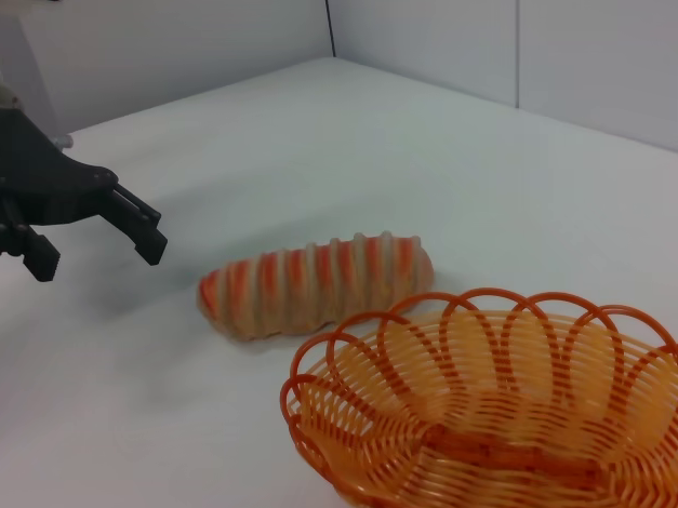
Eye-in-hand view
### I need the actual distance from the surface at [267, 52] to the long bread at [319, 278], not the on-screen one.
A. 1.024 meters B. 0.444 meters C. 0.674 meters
C.

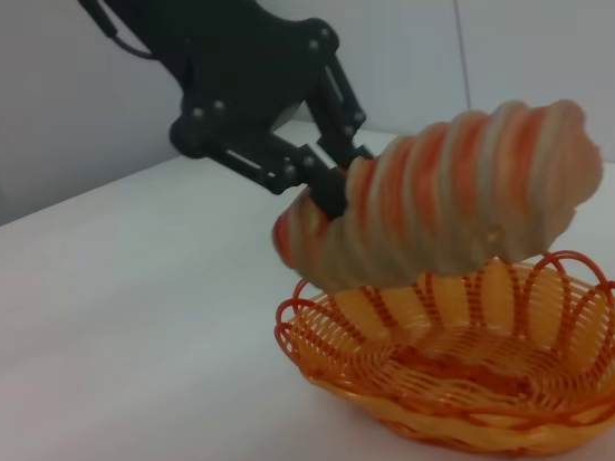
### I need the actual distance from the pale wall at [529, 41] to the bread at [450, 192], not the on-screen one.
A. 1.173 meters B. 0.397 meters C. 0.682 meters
B.

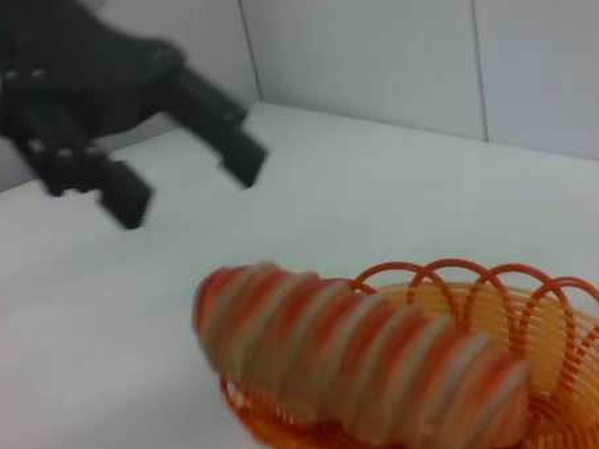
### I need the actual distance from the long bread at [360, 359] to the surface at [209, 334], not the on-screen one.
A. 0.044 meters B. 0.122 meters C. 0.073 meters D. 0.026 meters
C.

